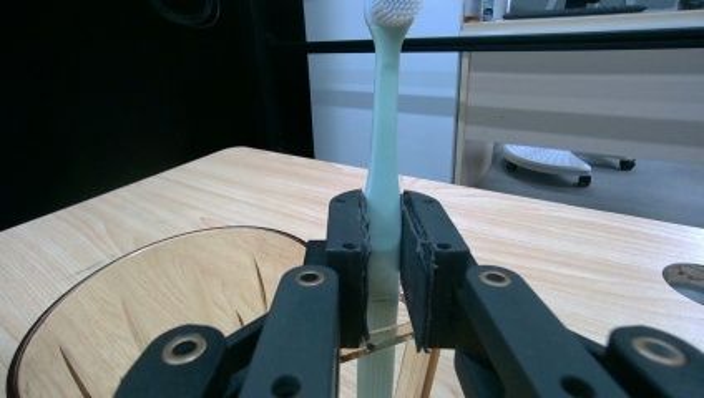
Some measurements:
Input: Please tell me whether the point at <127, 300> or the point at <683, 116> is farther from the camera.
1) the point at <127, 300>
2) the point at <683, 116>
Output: 2
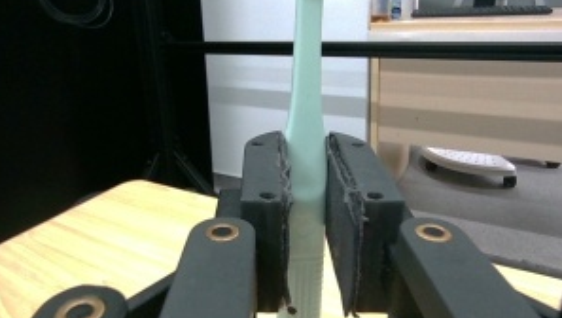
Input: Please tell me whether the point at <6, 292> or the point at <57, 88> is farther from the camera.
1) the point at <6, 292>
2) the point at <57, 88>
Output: 2
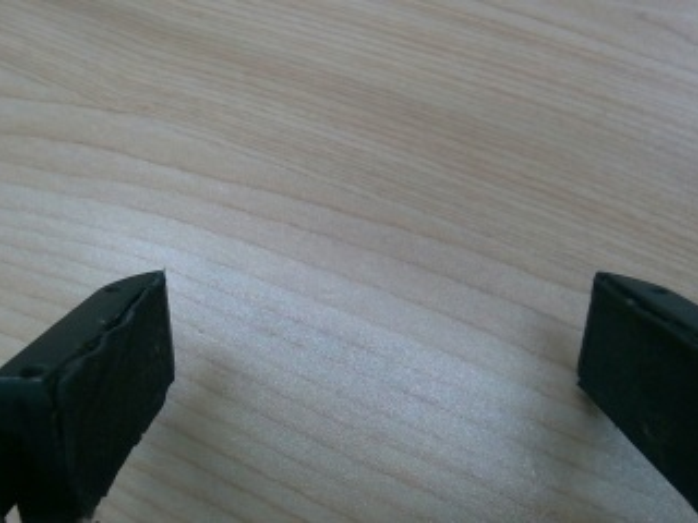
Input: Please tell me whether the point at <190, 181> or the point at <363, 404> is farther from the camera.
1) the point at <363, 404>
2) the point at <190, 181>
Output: 2
